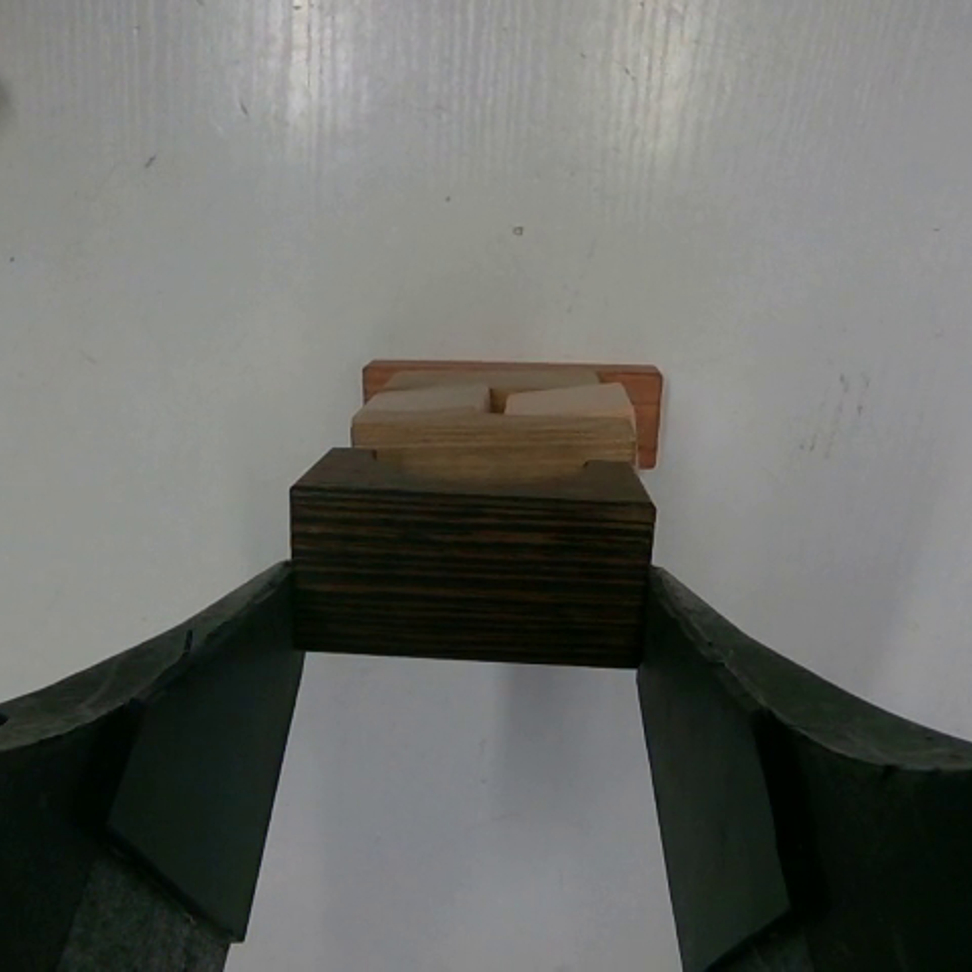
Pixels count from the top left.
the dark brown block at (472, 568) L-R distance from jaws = Right 0.1 cm
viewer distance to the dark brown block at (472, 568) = 13.8 cm
